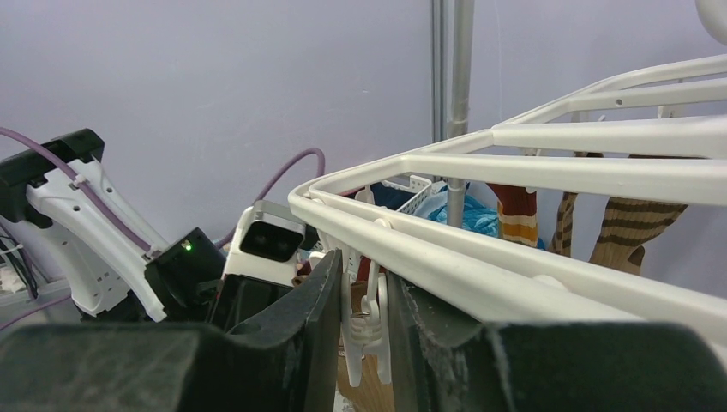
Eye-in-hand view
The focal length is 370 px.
Give me the range from the camera to the surface at [430, 18].
0.855 meters
What distance separates the surface at [133, 110] from the small white plastic clip seen at [370, 326]?
0.813 meters
What depth would a depth sensor at the camera report for the small white plastic clip seen at [370, 326]?
0.131 meters
Which is farther from the spot the photo was taken from, the surface at [133, 110] or the surface at [368, 125]?
The surface at [368, 125]
i need the depth for the surface at [564, 52]
0.579 meters
Camera distance of the surface at [365, 209]?
0.153 meters
checking depth order, the surface at [468, 226] or the surface at [393, 99] nearer the camera?
The surface at [468, 226]
